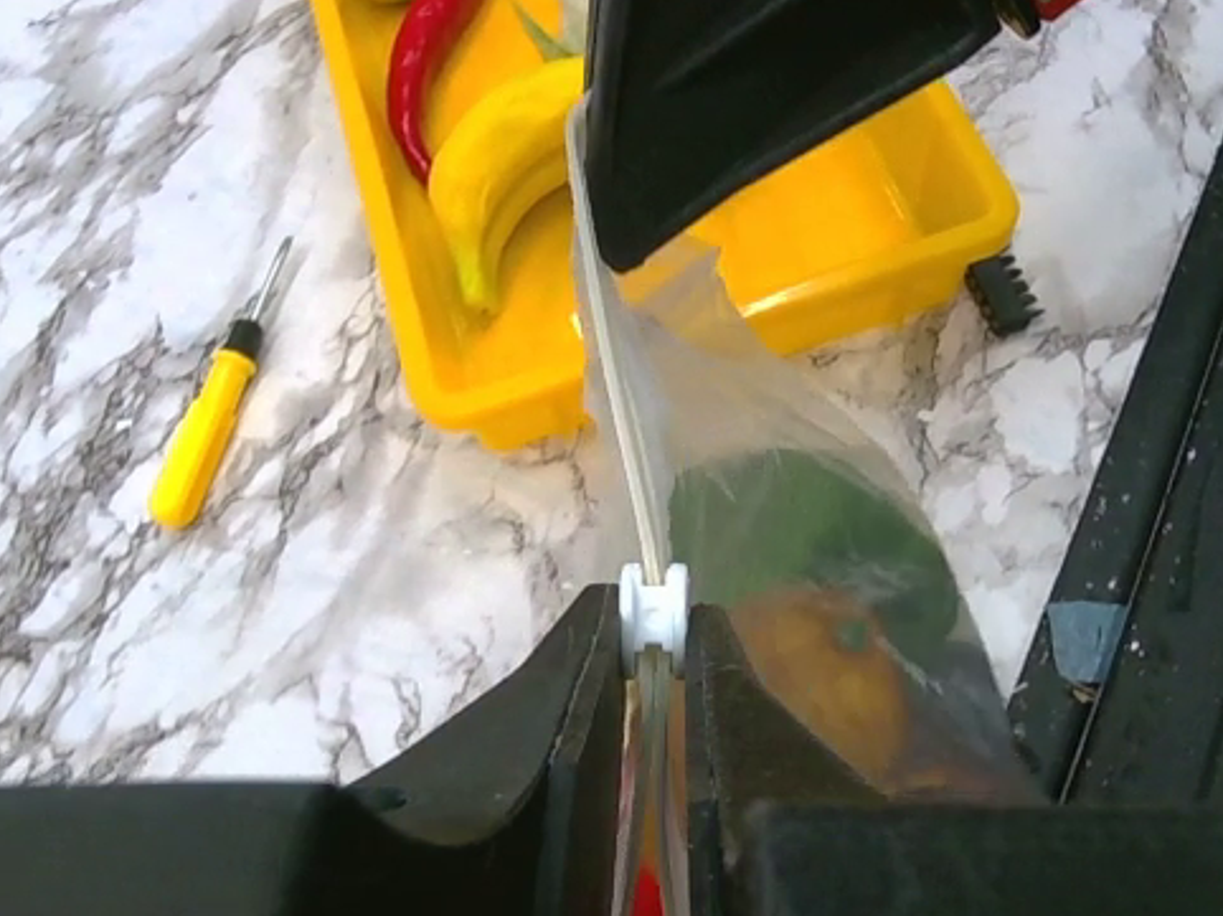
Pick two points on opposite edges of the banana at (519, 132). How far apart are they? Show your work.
True size ≈ 9.6 cm
Opposite edges: (449, 259), (560, 60)
Apparent size = √((560 − 449)² + (259 − 60)²) = 228 px
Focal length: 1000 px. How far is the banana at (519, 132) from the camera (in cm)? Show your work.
Distance = focal length × true size ÷ apparent size = 1000 × 9.6 ÷ 228 = 42.1 cm
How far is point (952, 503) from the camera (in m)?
0.41
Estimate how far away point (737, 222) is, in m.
0.47
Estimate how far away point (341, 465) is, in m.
0.43
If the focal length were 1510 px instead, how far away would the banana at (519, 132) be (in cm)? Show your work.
Distance = focal length × true size ÷ apparent size = 1510 × 9.6 ÷ 228 = 63.6 cm
